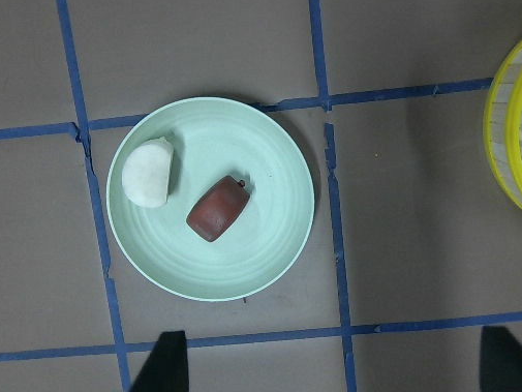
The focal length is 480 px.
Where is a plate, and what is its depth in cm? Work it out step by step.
Location: (220, 137)
Edges: (106, 199), (313, 199)
Size in the image = 313 - 106 = 207 px
Physical size: about 20.3 cm
Depth = focal length * physical size / size in the image = 480 * 20.3 / 207 = 47.1 cm
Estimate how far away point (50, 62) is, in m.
0.474
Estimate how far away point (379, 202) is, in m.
0.492
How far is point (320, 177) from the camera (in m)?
0.489
